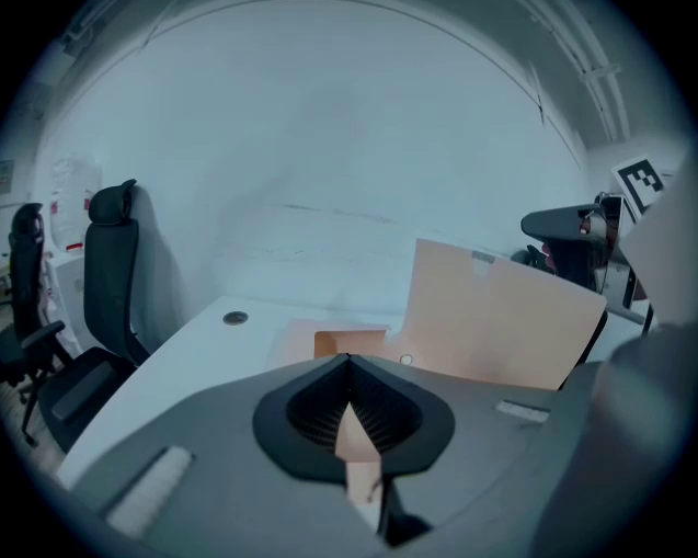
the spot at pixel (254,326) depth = 405 millimetres.
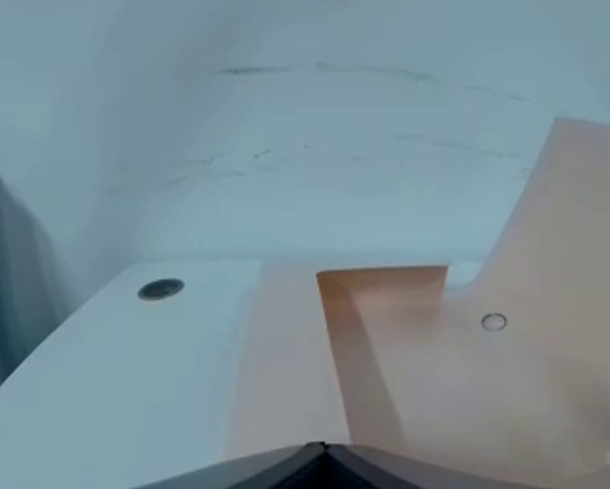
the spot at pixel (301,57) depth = 435 millimetres.
